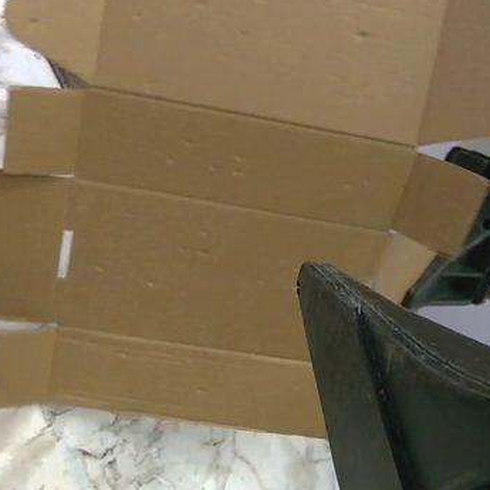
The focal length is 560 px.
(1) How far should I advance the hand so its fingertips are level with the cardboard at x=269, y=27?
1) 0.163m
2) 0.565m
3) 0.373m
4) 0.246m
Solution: 1) 0.163m
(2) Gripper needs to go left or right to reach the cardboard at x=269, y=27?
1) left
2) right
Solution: 2) right
